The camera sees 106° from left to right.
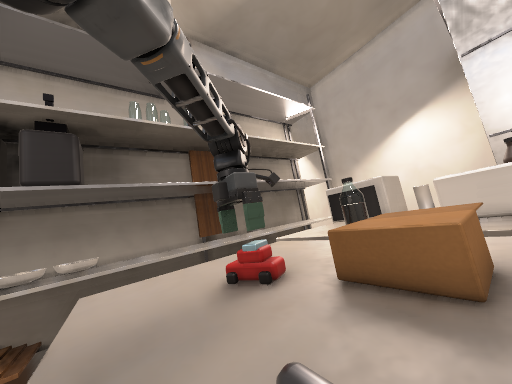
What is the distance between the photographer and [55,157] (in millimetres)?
990

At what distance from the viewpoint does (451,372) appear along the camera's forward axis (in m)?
0.126

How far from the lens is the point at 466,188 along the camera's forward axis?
57.7 centimetres

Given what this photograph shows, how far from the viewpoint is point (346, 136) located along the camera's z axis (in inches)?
113.43

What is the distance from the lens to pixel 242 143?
1.371ft

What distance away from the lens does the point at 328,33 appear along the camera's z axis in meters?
2.347

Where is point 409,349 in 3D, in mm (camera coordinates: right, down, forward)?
(119, 122, 151)

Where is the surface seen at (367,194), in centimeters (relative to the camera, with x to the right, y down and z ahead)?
(61.8, 1.4, 108.1)

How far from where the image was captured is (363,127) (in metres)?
2.685

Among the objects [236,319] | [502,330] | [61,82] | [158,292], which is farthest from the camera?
[61,82]

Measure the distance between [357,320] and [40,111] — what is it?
58.03 inches

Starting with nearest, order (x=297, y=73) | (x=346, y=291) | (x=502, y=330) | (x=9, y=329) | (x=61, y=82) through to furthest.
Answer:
(x=502, y=330), (x=346, y=291), (x=9, y=329), (x=61, y=82), (x=297, y=73)

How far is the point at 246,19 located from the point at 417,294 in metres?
2.627

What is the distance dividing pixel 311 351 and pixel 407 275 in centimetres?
15.8

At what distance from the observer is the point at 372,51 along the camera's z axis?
2543mm

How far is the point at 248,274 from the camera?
1.240 ft

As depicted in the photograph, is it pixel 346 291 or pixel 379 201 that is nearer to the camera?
pixel 346 291

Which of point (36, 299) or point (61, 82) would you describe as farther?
point (61, 82)

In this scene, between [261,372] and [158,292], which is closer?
[261,372]

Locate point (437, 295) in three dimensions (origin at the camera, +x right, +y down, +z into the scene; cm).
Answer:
(20.3, 11.6, 21.8)

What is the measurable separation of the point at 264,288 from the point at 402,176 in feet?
8.880

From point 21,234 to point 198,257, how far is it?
3.401 feet

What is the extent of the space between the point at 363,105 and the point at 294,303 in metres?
3.098
